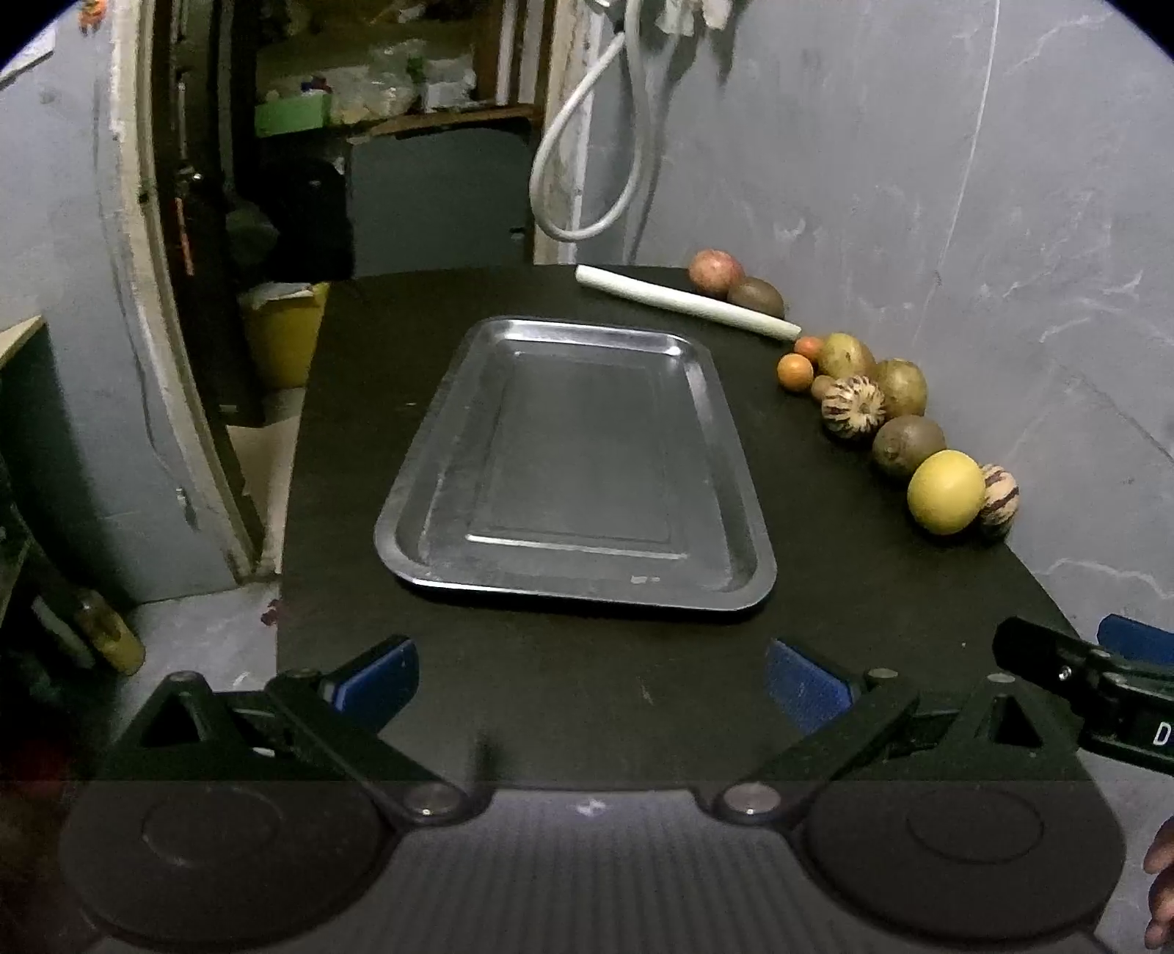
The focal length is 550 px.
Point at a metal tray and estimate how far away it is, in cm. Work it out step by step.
Position in the image: (577, 461)
Edge pixels: (410, 447), (749, 474)
Span in the image = sqrt((749 - 410)**2 + (474 - 447)**2) = 340 px
Real span ~ 20.7 cm
Depth = focal length * real span / span in the image = 550 * 20.7 / 340 = 33.5 cm
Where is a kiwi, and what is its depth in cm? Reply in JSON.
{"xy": [907, 442], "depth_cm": 34.3}
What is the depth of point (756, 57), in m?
0.461
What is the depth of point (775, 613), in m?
0.272
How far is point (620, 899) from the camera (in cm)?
4.3
